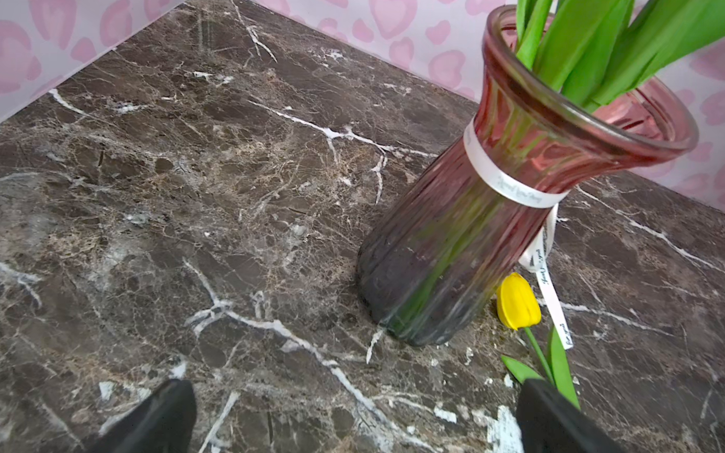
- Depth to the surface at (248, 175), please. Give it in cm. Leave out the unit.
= 33
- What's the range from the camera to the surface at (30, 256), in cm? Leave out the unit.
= 24
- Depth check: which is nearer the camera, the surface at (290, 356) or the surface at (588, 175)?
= surface at (588, 175)
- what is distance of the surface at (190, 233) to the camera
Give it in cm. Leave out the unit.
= 29
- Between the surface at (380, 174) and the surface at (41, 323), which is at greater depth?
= surface at (380, 174)
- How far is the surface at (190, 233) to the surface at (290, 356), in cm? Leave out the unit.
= 12
